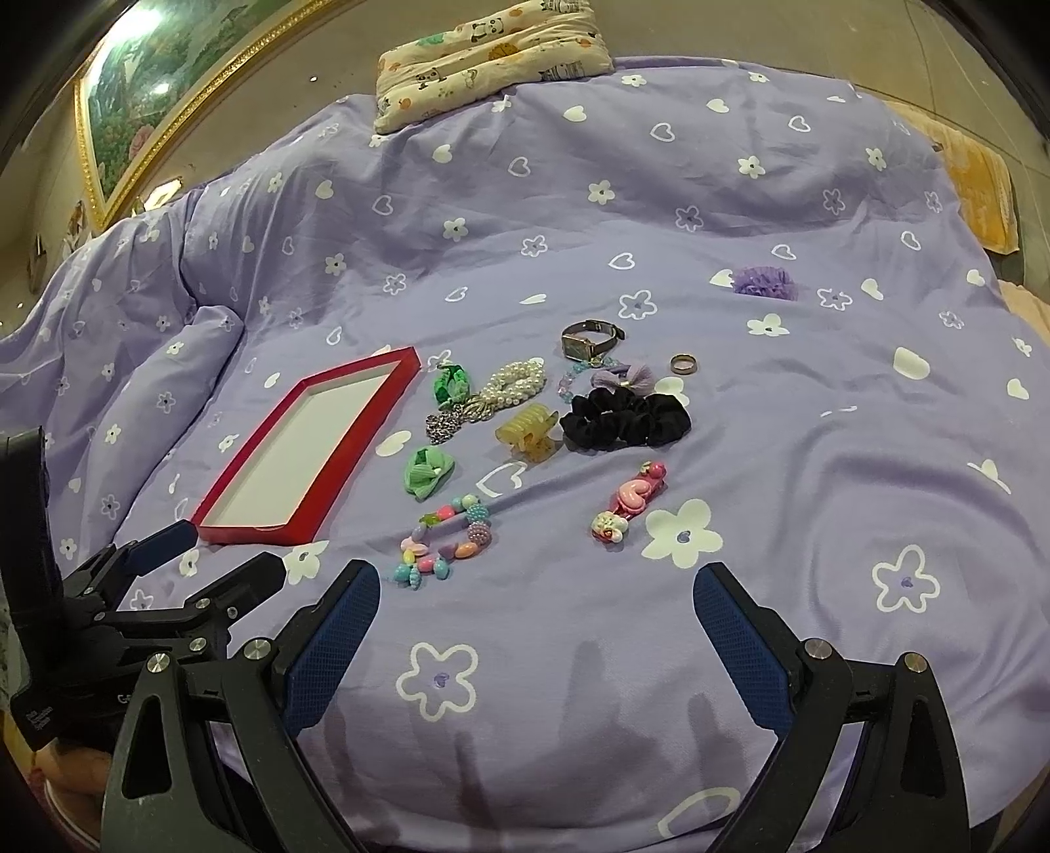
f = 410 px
Operator: In a camera coordinate system whose z axis points into the scene, would the watch sit at a lower z than the pink hair clip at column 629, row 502?
Robot: No
Operator: With +z pointing forward from the camera, does the pink hair clip have the lesser z coordinate compared with the watch?
Robot: Yes
